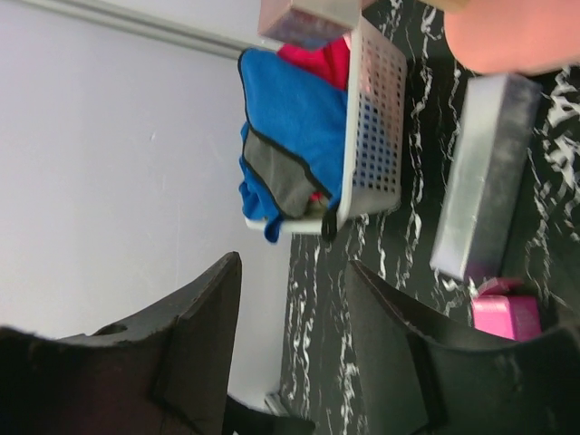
**Question:** Is the fingertip distance to the silver-grey box at (500, 106) shorter than 0.17 m?
**Answer:** No.

